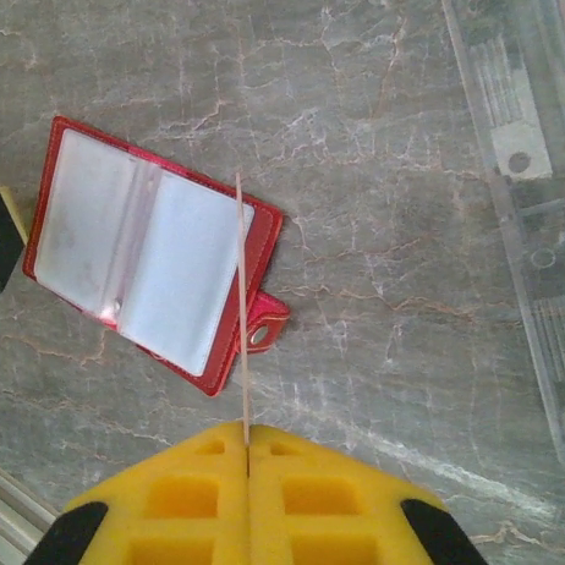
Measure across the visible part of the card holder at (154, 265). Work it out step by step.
Real span ≈ 10.2 cm
Edges: (106, 326), (176, 165)
Span in the image = sqrt((176 - 106)^2 + (326 - 165)^2) = 176 px
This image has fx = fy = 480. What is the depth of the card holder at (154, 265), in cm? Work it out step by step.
Depth = focal length * real span / span in the image = 480 * 10.2 / 176 = 27.8 cm
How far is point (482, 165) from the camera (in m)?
0.184
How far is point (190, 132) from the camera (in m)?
0.246
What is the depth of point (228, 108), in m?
0.234
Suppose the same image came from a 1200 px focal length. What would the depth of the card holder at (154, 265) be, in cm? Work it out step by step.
Depth = focal length * real span / span in the image = 1200 * 10.2 / 176 = 69.5 cm
